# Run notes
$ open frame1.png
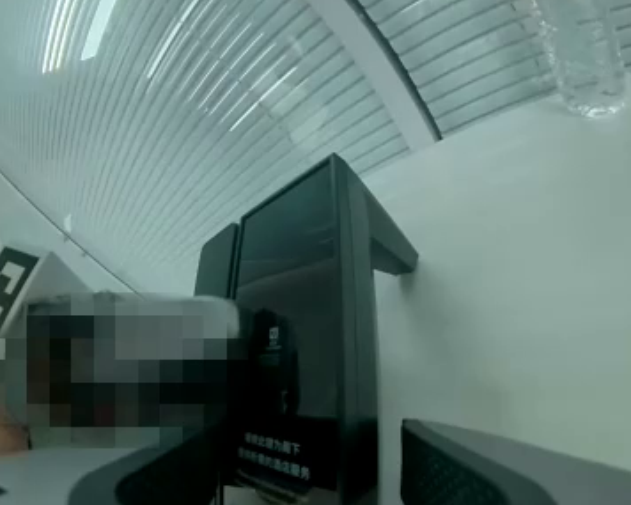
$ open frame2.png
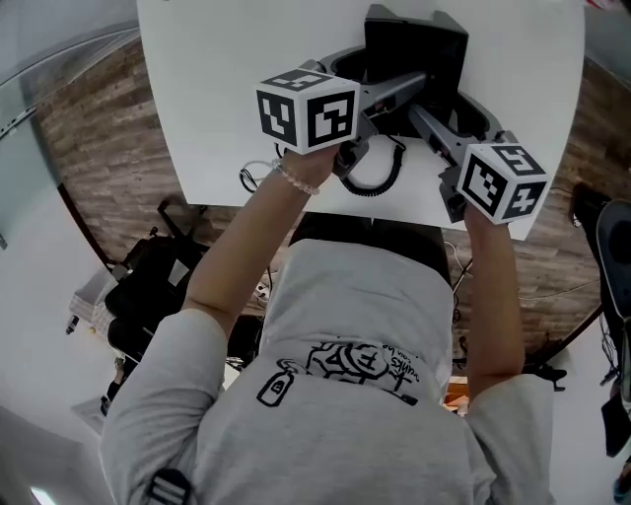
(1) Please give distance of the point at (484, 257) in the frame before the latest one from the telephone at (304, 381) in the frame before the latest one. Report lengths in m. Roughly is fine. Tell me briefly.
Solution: Looks like 0.16 m.
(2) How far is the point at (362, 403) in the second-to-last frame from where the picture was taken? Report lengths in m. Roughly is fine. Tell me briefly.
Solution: Looks like 0.09 m.
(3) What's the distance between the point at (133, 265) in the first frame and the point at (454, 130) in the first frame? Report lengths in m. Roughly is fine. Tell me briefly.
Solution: Looks like 0.95 m.
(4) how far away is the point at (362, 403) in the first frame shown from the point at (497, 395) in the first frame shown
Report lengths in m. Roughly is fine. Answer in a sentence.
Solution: I'd say 0.09 m.
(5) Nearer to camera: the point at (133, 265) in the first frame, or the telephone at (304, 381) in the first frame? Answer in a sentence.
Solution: It's the telephone at (304, 381) in the first frame.
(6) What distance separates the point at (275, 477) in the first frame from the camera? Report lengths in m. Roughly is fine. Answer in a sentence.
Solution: The camera is 0.08 m from the point at (275, 477) in the first frame.
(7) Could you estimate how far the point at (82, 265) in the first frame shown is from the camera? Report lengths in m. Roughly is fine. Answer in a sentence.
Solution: The point at (82, 265) in the first frame shown sits about 0.92 m away.
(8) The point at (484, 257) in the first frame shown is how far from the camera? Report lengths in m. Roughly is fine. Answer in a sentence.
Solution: The depth is 0.17 m.
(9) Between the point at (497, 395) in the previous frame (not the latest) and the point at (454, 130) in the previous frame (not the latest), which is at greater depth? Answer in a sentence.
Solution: That's the point at (454, 130) in the previous frame (not the latest).
